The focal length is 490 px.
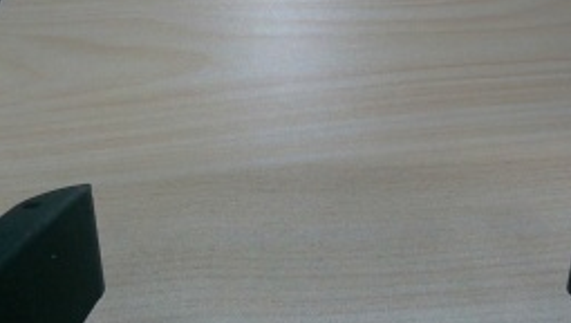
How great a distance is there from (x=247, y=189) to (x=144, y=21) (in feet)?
0.321

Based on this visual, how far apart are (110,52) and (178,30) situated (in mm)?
28

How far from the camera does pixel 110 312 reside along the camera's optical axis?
0.400 ft

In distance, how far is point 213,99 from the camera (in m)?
0.171

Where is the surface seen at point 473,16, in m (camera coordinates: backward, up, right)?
(-0.201, 0.060, 0.078)

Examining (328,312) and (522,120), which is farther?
(522,120)

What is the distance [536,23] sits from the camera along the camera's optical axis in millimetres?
197

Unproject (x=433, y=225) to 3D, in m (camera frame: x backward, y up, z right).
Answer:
(-0.137, -0.018, 0.042)

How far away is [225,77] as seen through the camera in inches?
7.01

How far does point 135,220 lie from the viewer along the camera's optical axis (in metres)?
0.139

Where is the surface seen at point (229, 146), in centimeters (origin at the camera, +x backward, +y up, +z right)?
(-15.6, 0.5, -1.8)

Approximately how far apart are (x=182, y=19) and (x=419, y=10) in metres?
0.099

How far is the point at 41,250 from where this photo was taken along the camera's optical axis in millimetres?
72

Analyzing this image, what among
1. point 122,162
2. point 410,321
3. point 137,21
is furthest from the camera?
point 137,21

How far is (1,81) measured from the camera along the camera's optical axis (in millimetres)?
178

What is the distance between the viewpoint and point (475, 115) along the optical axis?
164 millimetres

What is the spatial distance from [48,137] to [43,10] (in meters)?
0.078

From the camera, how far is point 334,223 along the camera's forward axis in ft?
0.452

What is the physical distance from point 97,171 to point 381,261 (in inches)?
3.53

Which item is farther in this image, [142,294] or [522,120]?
[522,120]

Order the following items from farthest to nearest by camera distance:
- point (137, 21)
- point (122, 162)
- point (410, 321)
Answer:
point (137, 21)
point (122, 162)
point (410, 321)

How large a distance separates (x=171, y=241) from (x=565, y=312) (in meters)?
0.104

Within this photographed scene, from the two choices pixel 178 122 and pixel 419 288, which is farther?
pixel 178 122
